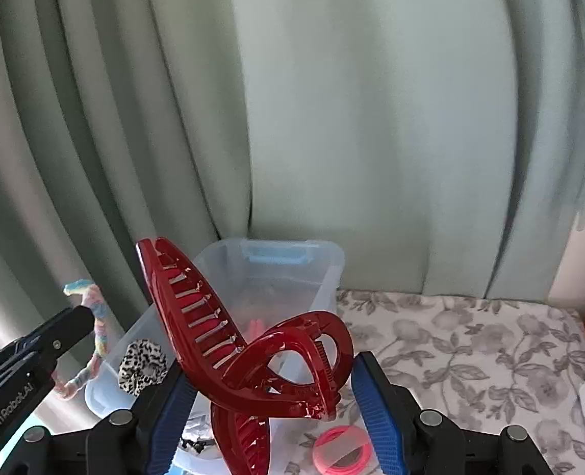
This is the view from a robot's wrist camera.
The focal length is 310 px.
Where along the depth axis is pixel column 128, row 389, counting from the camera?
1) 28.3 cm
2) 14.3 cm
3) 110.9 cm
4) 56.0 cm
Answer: 1)
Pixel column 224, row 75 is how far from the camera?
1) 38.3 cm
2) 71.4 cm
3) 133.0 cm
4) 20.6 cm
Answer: 1)
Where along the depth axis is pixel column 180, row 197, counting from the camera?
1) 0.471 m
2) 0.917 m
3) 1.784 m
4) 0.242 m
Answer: 1)
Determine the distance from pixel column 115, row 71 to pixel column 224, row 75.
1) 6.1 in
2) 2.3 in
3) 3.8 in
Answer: 1)
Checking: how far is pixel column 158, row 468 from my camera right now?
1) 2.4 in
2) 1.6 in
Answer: 1)
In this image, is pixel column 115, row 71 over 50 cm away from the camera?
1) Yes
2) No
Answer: 2)
